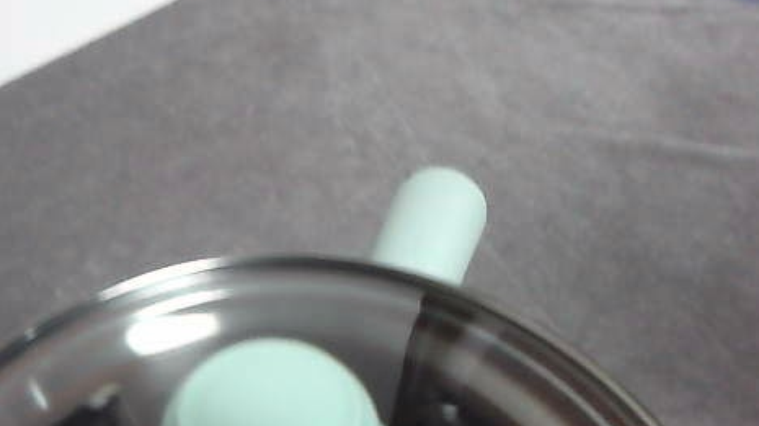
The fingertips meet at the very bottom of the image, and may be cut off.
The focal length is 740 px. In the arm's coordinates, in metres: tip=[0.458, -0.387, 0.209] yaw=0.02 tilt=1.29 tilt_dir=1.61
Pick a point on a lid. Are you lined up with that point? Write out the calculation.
Lid: at (399, 328)
Going straight down, the gripper lands at: (277, 413)
Gap right in the image ≈ 0.025 m
Gap up in the image ≈ 0.035 m
Image right, in the arm's axes = (cos(yaw), sin(yaw)) = (cos(0.02), sin(0.02)) = (1.000, 0.020)
Image up, in the arm's axes = (-sin(yaw), cos(yaw)) = (-0.020, 1.000)
Move = gap right × image right + gap up × image up = 0.025 × (1.000, 0.020) + 0.035 × (-0.020, 1.000) = (0.024, 0.036) m
New position = tip + move = (0.458, -0.387) + (0.024, 0.036) = (0.482, -0.351) m
Length of the move = √(0.024² + 0.036²) = 0.043 m
Lined up (within 0.02 m)? 0.043 ≥ 0.02, so no
